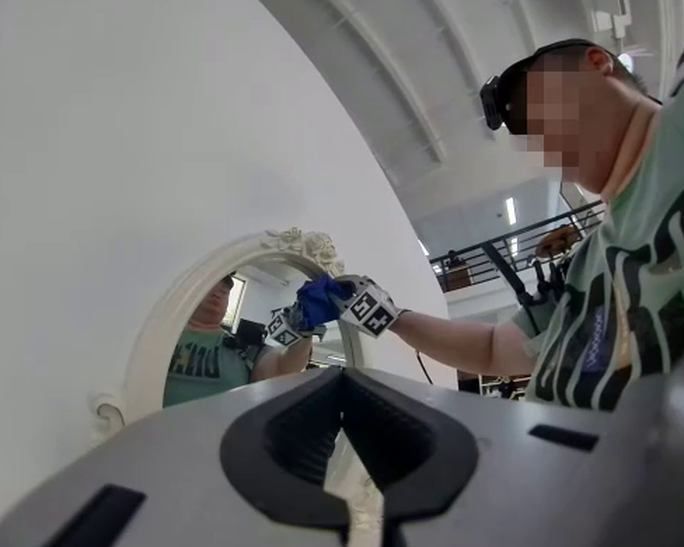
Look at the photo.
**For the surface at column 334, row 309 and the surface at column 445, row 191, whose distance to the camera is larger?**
the surface at column 445, row 191

